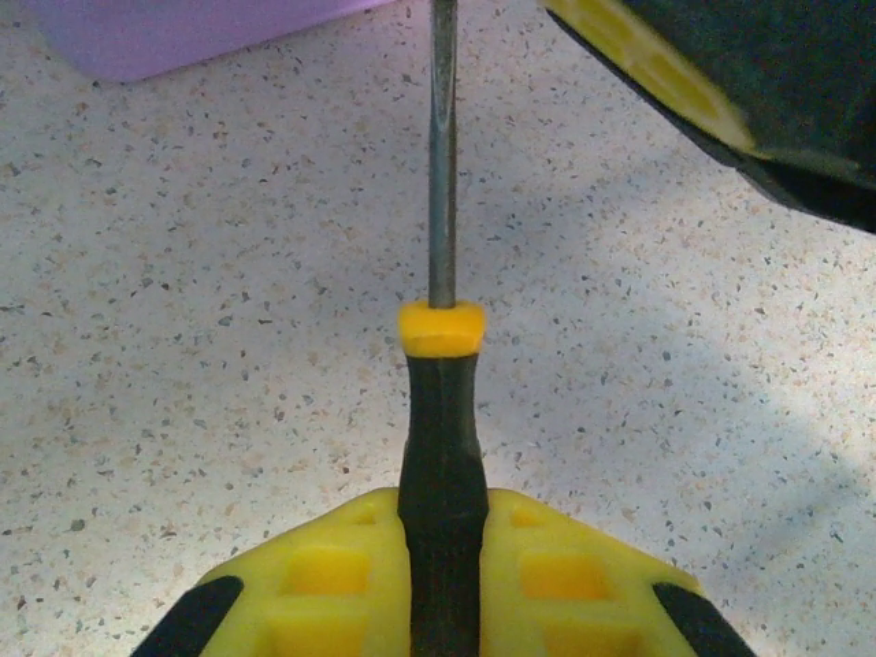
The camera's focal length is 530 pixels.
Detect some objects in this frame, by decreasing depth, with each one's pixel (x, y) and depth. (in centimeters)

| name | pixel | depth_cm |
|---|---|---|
| purple plastic container | [108, 40] | 15.0 |
| black and yellow tool | [780, 93] | 4.4 |

